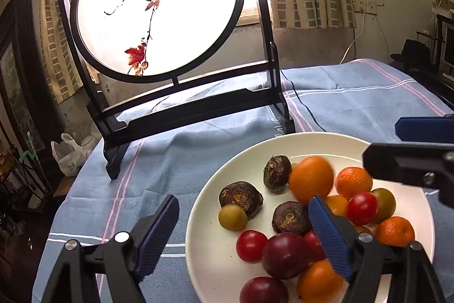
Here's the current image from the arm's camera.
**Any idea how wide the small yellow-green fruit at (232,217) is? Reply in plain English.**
The estimated width of the small yellow-green fruit at (232,217) is 30 mm.

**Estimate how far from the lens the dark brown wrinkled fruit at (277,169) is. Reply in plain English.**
The estimated depth of the dark brown wrinkled fruit at (277,169) from the camera is 210 mm.

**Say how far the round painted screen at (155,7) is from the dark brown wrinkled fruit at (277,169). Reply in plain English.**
Going straight from the round painted screen to the dark brown wrinkled fruit at (277,169) covers 298 mm.

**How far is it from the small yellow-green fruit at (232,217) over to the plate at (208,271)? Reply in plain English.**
The straight-line distance between the small yellow-green fruit at (232,217) and the plate is 59 mm.

